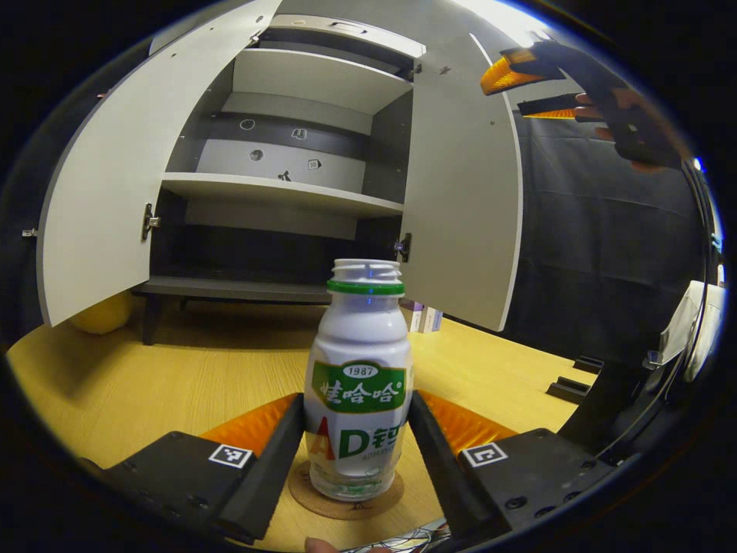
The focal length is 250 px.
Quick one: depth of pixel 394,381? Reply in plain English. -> From the lens, pixel 394,381 is about 10.3cm away.
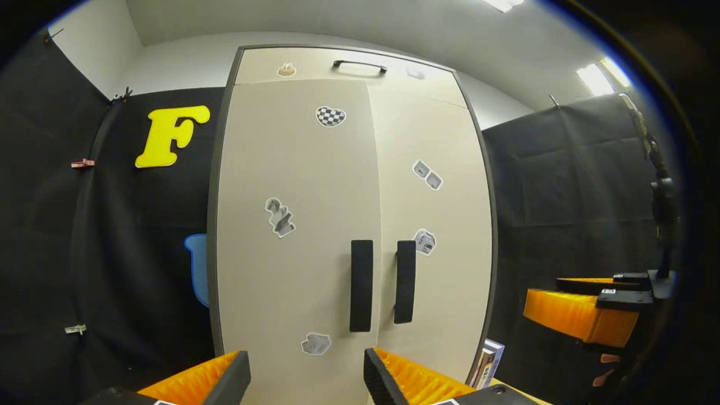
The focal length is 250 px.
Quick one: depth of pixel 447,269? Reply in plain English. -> From the lens, pixel 447,269 is about 39.8cm away.
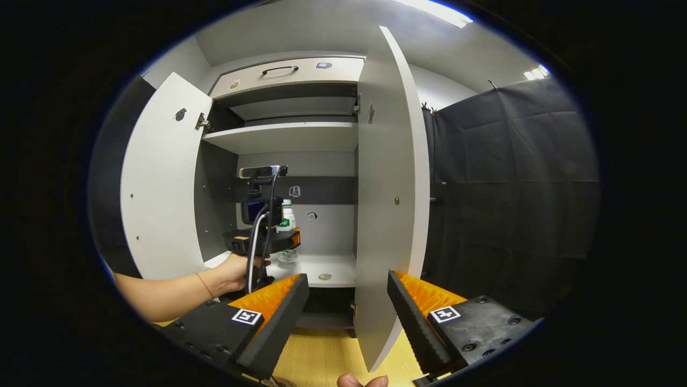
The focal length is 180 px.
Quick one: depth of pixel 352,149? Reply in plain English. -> From the lens, pixel 352,149 is about 63.6cm away.
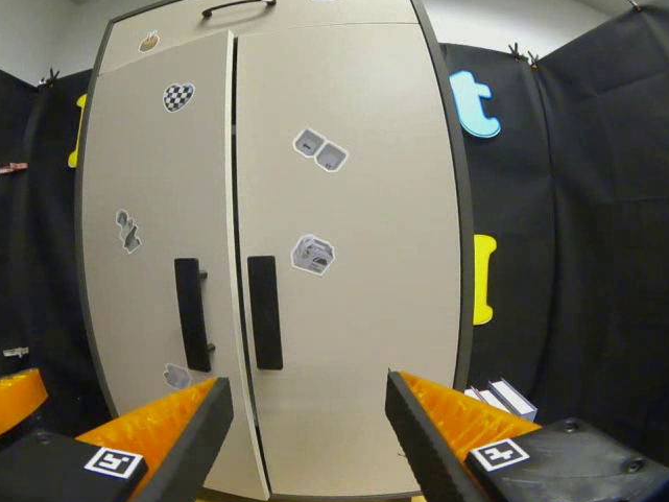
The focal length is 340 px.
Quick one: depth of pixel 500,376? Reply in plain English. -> From the lens, pixel 500,376 is about 101.9cm away.
